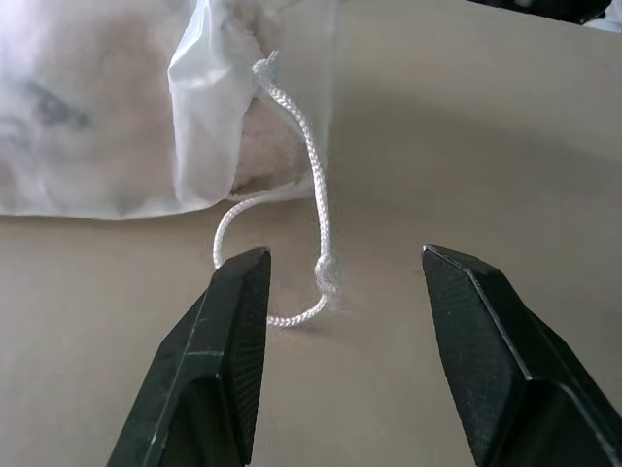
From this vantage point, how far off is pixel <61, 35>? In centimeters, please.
Around 14.5 cm.
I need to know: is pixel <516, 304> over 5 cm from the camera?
Yes.
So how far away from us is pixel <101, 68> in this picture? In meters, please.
Around 0.152 m.
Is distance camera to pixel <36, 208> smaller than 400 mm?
Yes.
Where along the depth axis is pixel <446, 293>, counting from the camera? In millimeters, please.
Around 87 mm.
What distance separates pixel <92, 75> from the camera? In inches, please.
Around 6.0 in.
